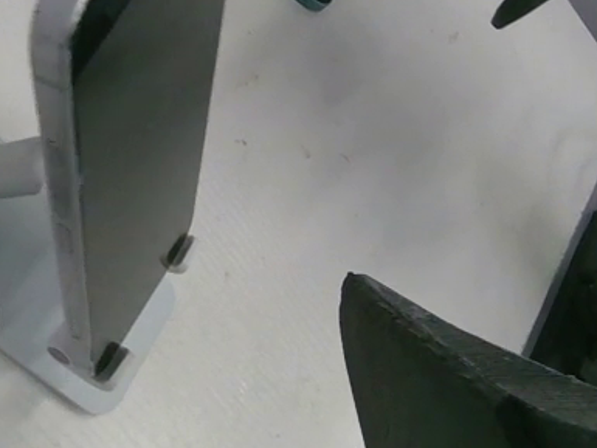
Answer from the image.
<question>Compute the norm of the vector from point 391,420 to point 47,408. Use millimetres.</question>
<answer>162 mm</answer>
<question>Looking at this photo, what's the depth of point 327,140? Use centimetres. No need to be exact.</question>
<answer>Estimated at 38 cm.</answer>
